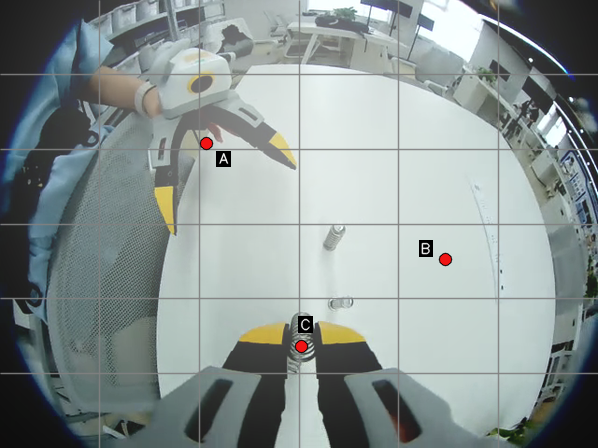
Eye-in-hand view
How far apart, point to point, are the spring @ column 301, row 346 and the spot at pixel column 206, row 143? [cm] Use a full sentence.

The distance of the spring @ column 301, row 346 from the spot at pixel column 206, row 143 is about 37.8 centimetres.

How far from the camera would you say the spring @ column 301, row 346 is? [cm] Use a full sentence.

The depth of the spring @ column 301, row 346 is 9.0 centimetres.

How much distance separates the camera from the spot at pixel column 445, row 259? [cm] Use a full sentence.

Measured from the camera, the spot at pixel column 445, row 259 is 25.2 centimetres away.

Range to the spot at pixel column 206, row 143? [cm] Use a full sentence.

The z-distance from the camera to the spot at pixel column 206, row 143 is 32.3 centimetres.

